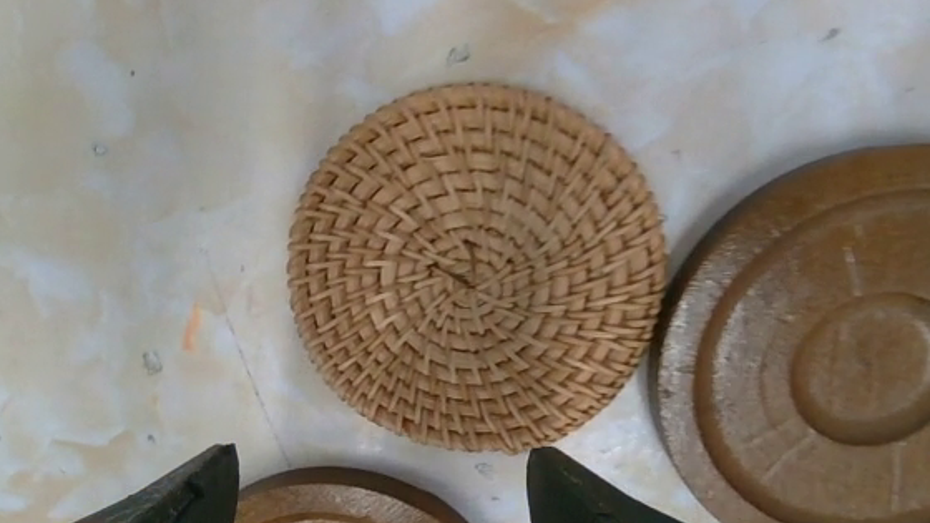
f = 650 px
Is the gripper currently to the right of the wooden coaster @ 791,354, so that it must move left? No
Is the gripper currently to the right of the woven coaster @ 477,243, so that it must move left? No
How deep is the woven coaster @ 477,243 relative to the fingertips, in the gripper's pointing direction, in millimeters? 51
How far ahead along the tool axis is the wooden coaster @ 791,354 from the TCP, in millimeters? 26
